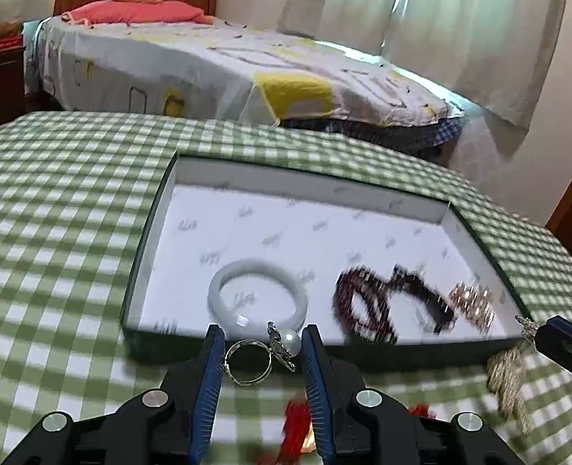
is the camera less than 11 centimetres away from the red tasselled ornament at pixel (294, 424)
no

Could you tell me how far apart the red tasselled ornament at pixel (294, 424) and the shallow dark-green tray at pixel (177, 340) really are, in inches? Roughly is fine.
3 inches

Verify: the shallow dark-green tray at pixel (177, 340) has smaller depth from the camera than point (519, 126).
yes

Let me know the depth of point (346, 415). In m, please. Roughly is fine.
0.07 metres

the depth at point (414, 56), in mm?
1537 millimetres

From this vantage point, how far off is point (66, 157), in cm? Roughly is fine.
33 centimetres

